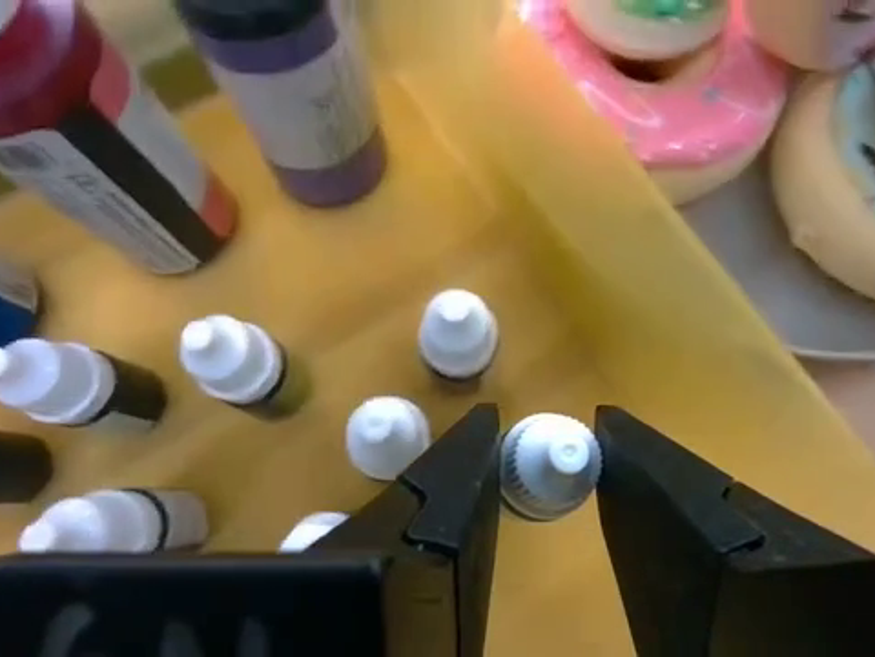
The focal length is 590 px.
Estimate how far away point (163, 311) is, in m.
0.17
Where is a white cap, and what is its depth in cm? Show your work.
Pixel: (391, 438)
Edge pixels: (355, 465), (414, 406)
Apparent size = √((414 - 355)² + (465 - 406)²) = 83 px
True size ≈ 1.7 cm
Depth = focal length × true size / apparent size = 590 × 1.7 / 83 = 12.1 cm
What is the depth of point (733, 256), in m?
0.17
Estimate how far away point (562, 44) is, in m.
0.15
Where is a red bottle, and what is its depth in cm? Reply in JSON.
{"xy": [30, 88], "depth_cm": 9.9}
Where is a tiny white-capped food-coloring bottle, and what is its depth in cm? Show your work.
Pixel: (232, 356)
Edge pixels: (228, 401), (259, 328)
Apparent size = √((259 - 228)² + (401 - 328)²) = 79 px
True size ≈ 1.7 cm
Depth = focal length × true size / apparent size = 590 × 1.7 / 79 = 12.7 cm
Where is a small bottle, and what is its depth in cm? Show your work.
Pixel: (62, 382)
Edge pixels: (65, 423), (75, 344)
Apparent size = √((75 - 65)² + (423 - 344)²) = 80 px
True size ≈ 1.7 cm
Depth = focal length × true size / apparent size = 590 × 1.7 / 80 = 12.5 cm
